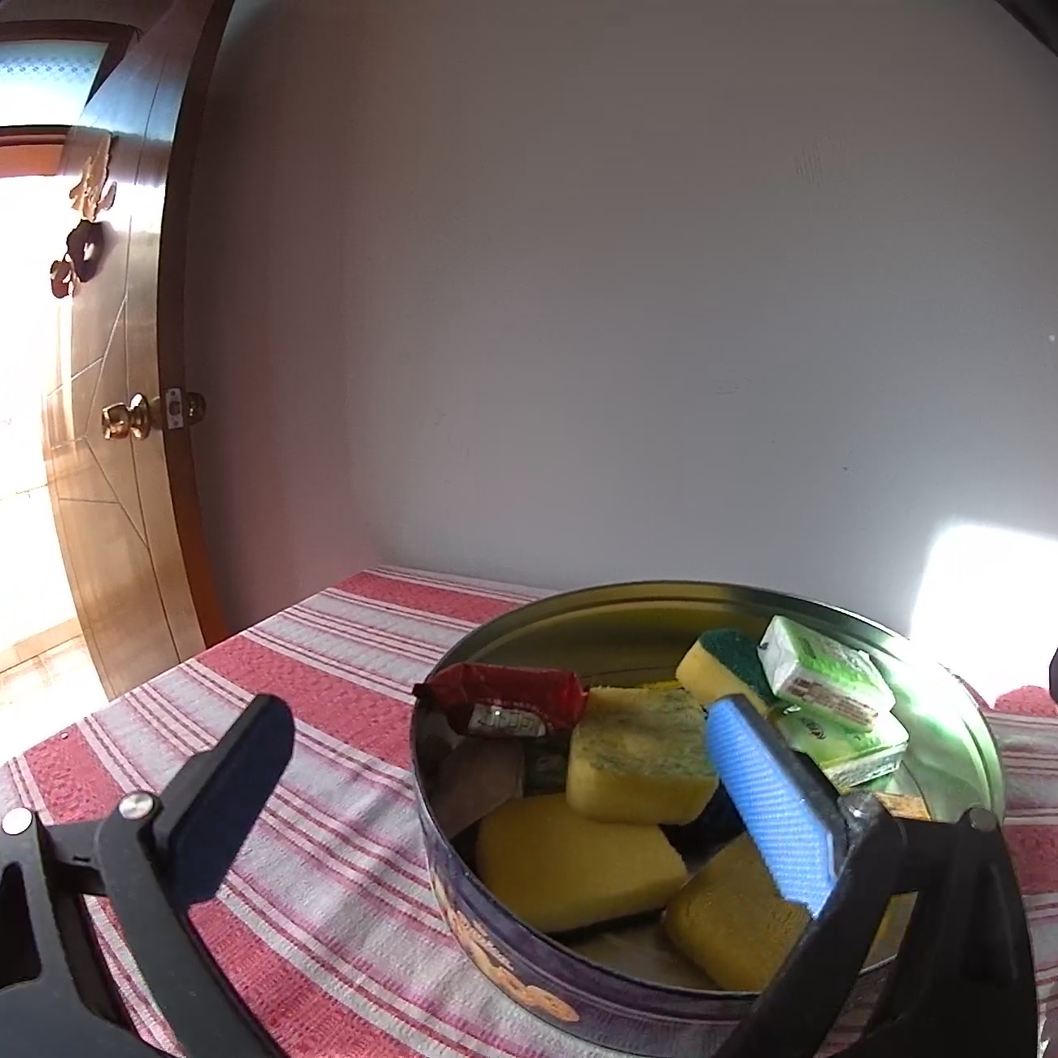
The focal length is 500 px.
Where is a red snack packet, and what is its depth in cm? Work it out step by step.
Position in the image: (483, 699)
Opposite edges: (415, 694), (583, 707)
Size in pixels = sqrt((583 - 415)^2 + (707 - 694)^2) = 169 px
Actual size ≈ 6.6 cm
Distance from the camera = focal length * actual size / size in pixels = 500 * 6.6 / 169 = 19.5 cm
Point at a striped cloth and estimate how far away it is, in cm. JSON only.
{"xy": [325, 927], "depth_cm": 14.6}
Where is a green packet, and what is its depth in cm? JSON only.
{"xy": [850, 758], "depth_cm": 17.8}
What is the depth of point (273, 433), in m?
0.618
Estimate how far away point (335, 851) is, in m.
0.186
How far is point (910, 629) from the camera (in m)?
0.331
